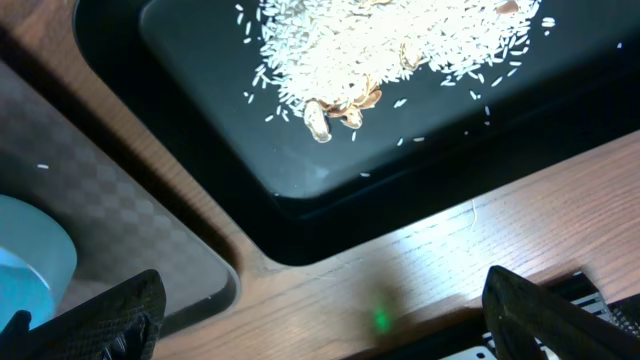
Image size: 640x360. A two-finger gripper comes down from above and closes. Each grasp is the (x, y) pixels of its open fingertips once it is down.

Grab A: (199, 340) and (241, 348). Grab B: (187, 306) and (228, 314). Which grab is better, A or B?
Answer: B

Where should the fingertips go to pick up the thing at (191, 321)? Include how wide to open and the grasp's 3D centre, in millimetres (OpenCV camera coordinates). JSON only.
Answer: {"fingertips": [[199, 297], [238, 308]], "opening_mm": 37, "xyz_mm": [-91, 116, 300]}

